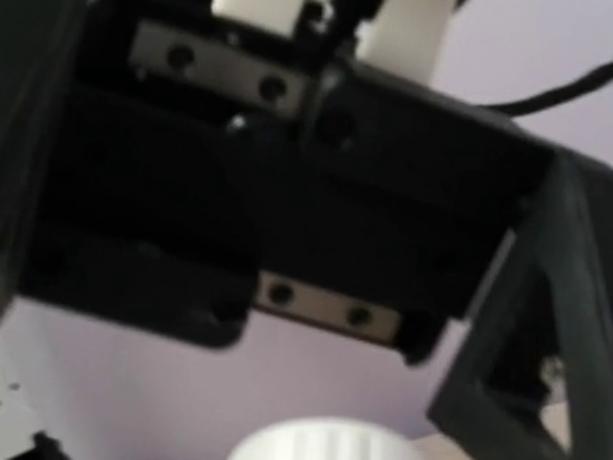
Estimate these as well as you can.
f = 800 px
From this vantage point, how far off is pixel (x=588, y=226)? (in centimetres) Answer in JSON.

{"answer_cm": 13.9}

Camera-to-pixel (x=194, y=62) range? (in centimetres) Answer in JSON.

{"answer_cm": 16.1}

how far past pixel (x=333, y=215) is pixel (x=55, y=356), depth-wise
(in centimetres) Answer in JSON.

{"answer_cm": 57.3}

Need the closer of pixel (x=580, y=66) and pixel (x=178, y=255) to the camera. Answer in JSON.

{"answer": "pixel (x=178, y=255)"}

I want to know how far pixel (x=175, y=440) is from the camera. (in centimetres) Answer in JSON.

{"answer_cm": 77.2}

